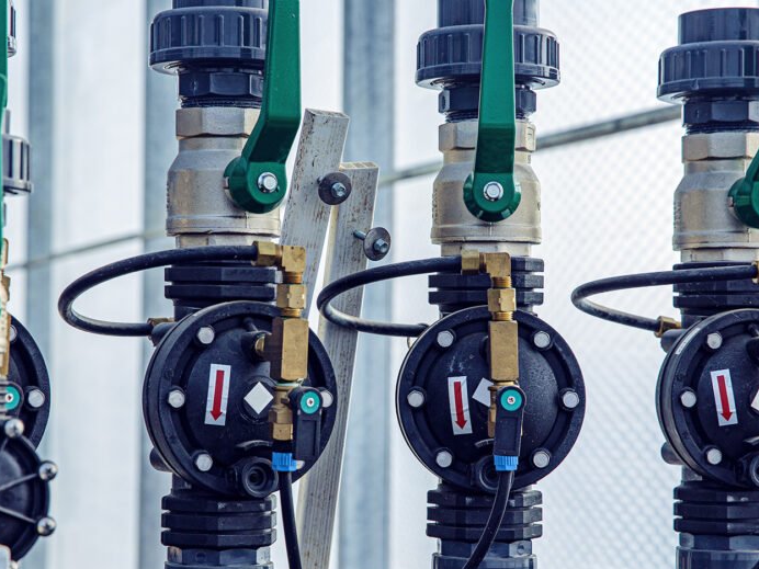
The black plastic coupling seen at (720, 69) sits 1.61 m from the camera.
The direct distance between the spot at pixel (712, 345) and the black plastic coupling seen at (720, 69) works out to 0.20 m.
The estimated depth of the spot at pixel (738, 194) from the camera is 1.59 m.
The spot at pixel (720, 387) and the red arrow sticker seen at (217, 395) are 0.35 m apart.
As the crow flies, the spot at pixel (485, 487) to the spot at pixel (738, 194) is 0.27 m.
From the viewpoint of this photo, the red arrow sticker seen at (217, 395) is 1.46 m away.
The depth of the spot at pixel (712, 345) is 1.56 m.
